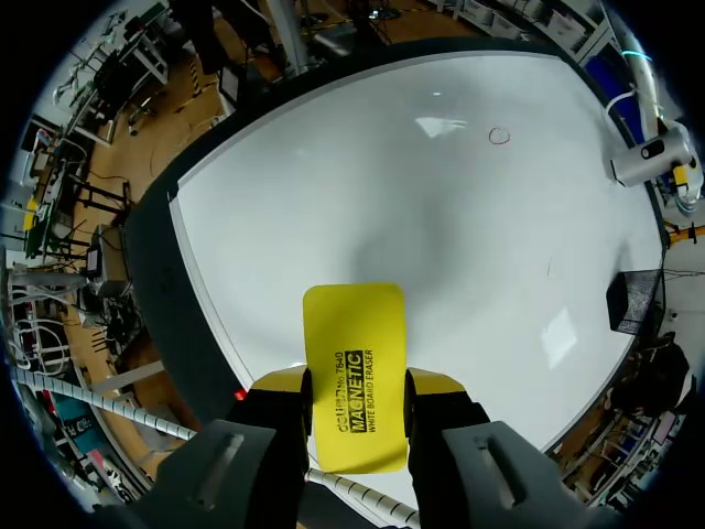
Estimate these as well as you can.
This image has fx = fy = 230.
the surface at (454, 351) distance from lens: 194 millimetres.
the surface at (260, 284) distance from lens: 205 millimetres.
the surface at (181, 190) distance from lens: 217 millimetres.
